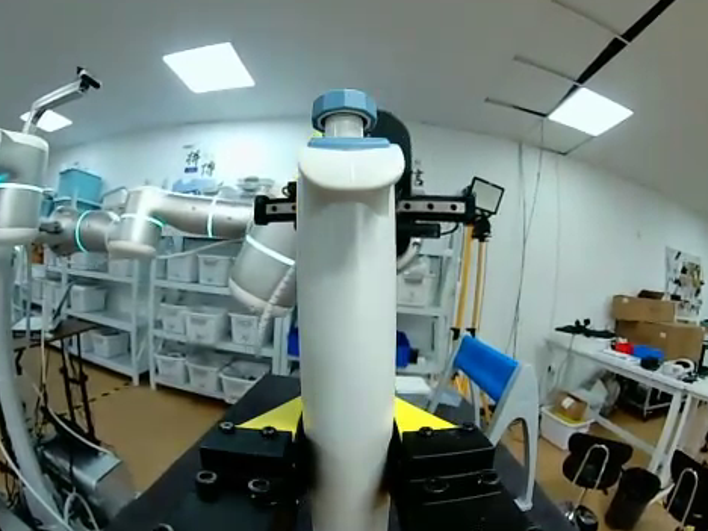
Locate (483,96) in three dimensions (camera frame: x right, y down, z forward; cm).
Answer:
(102.9, -136.7, 214.7)

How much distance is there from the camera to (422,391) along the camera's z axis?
85.3 centimetres

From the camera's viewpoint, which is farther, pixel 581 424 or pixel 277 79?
pixel 277 79

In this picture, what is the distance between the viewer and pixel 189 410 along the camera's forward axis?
2.012m

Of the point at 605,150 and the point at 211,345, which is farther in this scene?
the point at 605,150

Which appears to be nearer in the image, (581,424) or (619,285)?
(581,424)

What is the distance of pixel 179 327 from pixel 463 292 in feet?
7.076

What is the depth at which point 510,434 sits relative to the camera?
2.067 m

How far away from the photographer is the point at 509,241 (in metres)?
2.696

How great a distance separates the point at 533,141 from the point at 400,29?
6.230 feet

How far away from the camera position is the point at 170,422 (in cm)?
176.1

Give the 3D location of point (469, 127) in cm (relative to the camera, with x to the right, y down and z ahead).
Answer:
(109.6, -132.1, 270.3)

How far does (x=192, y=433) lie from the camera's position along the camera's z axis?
170.2 cm

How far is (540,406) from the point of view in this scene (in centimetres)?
251.0

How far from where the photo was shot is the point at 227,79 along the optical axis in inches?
82.84

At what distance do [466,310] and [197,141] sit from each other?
308.7 cm

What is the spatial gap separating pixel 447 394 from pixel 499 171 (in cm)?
250.6
